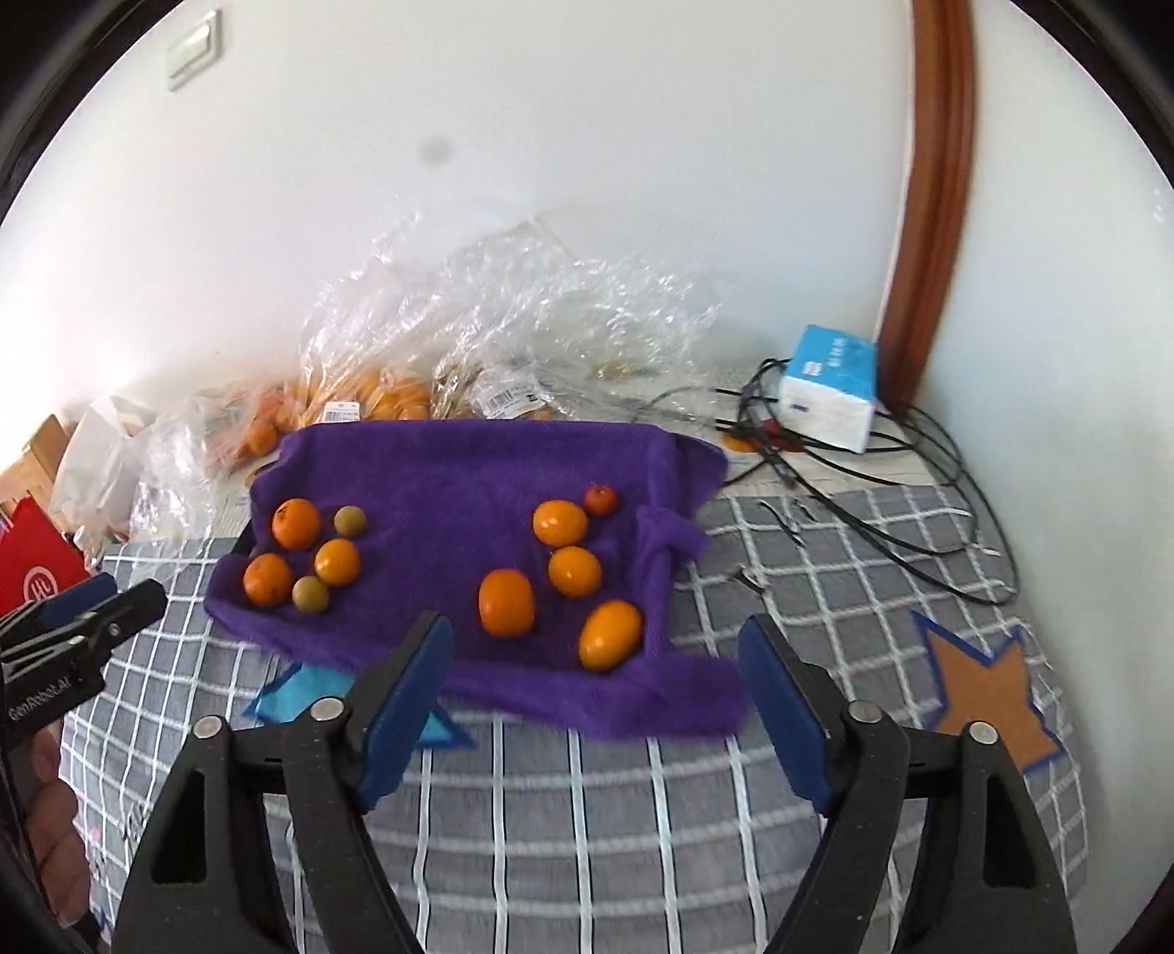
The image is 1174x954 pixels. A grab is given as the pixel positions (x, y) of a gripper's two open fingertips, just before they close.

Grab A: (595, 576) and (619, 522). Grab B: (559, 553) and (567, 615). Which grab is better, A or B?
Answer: B

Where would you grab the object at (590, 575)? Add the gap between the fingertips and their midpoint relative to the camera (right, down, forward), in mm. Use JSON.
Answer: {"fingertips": [[543, 583], [609, 569]], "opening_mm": 43, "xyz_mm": [-12, 49, 284]}

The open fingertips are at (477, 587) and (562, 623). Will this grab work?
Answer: Yes

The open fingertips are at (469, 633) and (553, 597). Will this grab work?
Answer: Yes

